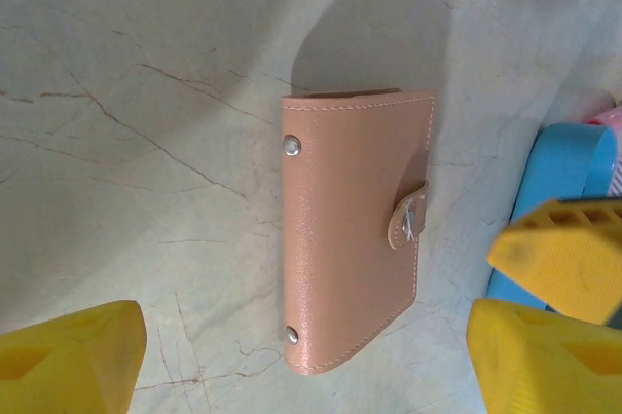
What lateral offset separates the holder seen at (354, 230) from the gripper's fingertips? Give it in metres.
right by 0.019m
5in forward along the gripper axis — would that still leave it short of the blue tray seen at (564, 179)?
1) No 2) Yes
2) Yes
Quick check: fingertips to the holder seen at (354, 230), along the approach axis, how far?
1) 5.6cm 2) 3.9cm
1) 5.6cm
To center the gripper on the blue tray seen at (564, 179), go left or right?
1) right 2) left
1) right
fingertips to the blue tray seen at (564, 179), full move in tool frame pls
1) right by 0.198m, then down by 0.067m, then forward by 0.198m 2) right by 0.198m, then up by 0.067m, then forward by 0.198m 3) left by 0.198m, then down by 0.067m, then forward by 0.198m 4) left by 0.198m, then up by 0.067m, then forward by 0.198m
1) right by 0.198m, then down by 0.067m, then forward by 0.198m
